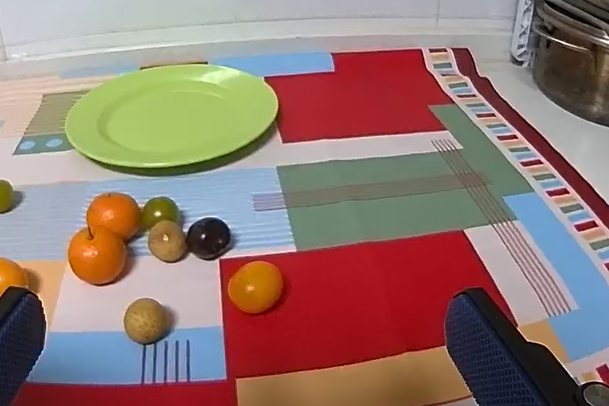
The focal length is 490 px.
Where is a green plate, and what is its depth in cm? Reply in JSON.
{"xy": [173, 116], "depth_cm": 50.5}
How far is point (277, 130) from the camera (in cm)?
48.0
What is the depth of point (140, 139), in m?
0.47
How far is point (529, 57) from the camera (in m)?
0.60
